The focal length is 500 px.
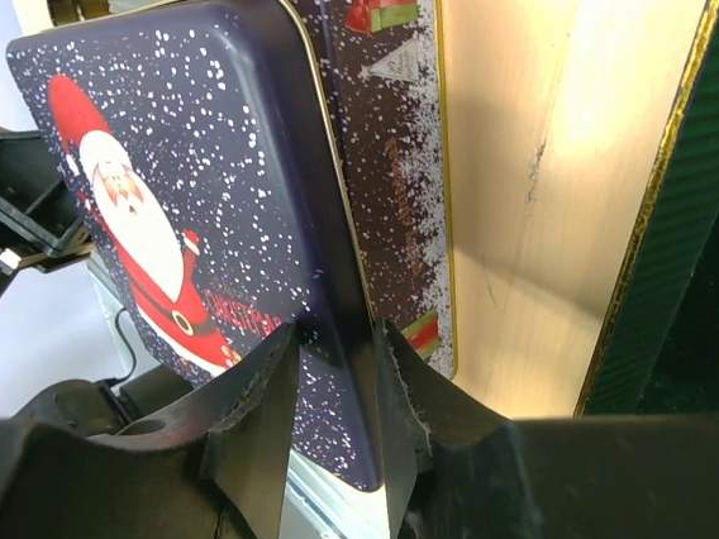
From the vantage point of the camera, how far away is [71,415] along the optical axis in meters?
0.383

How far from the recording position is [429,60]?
0.136 meters

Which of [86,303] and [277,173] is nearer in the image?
[277,173]

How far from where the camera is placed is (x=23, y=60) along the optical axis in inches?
7.06

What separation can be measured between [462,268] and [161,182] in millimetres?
100

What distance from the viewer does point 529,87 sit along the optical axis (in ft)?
0.411

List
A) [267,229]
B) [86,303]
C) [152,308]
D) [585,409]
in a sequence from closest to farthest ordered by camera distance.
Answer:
[267,229] → [585,409] → [152,308] → [86,303]

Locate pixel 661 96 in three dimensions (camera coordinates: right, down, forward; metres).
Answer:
(0.064, -0.037, 0.105)

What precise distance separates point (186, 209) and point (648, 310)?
13.2cm

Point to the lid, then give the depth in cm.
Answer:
(187, 149), 13.5 cm

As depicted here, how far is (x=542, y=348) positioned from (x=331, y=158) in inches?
3.48

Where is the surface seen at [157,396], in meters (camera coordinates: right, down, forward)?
(-0.173, 0.109, 0.425)

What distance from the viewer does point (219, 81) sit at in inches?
4.43

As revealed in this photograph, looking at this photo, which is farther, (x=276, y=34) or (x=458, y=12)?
(x=458, y=12)

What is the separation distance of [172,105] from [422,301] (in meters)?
0.093

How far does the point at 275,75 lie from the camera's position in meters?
0.109

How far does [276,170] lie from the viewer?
11.6 cm

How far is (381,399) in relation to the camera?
0.120 meters
